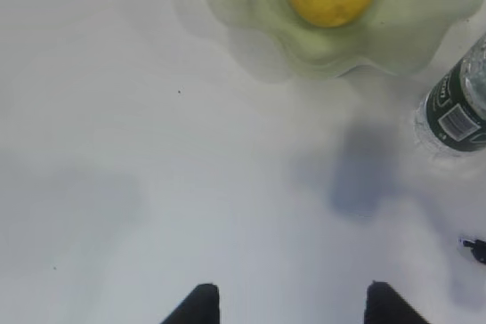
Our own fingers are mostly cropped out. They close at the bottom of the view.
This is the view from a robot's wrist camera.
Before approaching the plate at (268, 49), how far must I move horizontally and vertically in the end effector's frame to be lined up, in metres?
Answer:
Go 0.018 metres to the left and 0.058 metres up.
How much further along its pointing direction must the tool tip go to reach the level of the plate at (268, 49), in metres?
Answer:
The plate at (268, 49): 0.277 metres.
